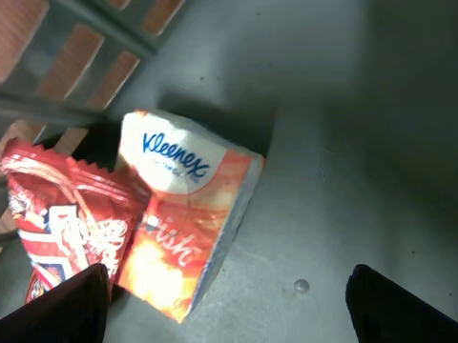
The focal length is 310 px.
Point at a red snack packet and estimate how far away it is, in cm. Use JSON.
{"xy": [76, 208], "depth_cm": 10.9}
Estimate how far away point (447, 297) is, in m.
0.129
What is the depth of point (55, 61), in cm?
9.2
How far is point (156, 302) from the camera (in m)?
0.126
